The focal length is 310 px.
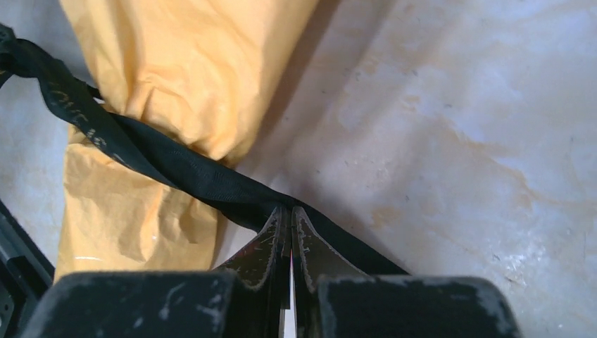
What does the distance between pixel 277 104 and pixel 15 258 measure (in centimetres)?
33.8

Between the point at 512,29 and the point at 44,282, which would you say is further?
the point at 44,282

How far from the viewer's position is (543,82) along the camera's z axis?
125 millimetres

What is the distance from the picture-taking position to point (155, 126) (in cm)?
14.6

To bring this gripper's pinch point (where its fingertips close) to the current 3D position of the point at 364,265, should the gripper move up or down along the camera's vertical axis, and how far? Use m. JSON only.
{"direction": "down", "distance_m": 0.027}

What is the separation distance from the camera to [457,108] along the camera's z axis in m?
0.139

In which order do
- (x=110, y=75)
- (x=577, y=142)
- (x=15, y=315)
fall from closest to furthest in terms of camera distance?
1. (x=577, y=142)
2. (x=110, y=75)
3. (x=15, y=315)

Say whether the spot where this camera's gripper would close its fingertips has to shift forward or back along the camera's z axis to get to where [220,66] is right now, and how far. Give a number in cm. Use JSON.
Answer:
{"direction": "back", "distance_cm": 3.0}

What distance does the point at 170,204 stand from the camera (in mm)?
155

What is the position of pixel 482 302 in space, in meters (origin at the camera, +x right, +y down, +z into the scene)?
(0.019, 0.014, 0.032)

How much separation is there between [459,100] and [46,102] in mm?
202

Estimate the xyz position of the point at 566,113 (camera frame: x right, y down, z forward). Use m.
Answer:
(0.109, -0.023, 0.122)

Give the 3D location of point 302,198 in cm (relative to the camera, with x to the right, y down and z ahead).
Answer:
(0.2, 1.6, 17.2)

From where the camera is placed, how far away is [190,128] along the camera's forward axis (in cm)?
13.5

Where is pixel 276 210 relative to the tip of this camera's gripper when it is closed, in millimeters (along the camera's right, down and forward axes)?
(-6, -3, -16)

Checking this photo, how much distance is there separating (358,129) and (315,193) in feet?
0.137

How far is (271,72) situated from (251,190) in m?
0.060

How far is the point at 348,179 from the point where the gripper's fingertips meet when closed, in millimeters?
36

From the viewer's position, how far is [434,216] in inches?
5.65

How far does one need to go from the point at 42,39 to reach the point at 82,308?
356mm

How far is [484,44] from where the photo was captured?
134mm

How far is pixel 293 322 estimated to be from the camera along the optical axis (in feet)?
0.578

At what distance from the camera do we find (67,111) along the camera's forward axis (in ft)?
0.484

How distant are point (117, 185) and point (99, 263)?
4.0 cm

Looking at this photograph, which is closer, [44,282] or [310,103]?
[310,103]

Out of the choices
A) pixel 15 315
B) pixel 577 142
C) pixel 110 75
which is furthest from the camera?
pixel 15 315

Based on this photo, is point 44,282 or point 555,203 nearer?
point 555,203
